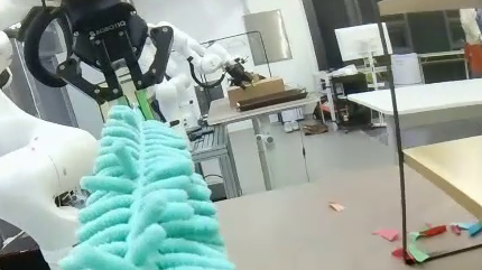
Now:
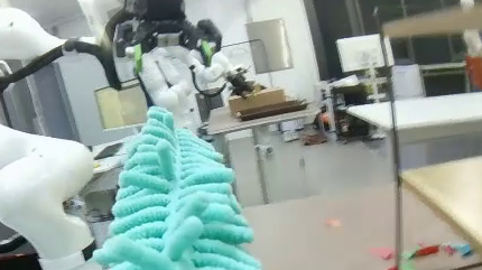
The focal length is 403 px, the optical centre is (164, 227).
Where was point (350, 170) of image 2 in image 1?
[351, 159]
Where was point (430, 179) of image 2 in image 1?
[433, 156]
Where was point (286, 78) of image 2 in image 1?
[285, 69]
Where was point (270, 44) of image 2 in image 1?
[268, 35]
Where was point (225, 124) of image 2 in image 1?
[225, 115]
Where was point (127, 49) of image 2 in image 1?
moved
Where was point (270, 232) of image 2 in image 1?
[274, 218]
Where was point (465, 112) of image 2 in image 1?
[466, 97]
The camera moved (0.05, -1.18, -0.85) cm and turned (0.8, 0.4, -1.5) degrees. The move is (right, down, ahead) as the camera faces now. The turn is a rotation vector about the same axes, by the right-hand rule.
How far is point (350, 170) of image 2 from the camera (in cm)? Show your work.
Same point in image 1: (351, 159)
Lens distortion: too large to triangulate
Estimated depth: about 366.8 cm
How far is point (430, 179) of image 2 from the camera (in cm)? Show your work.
Same point in image 1: (433, 156)
Lens distortion: too large to triangulate
Estimated depth: about 39.9 cm
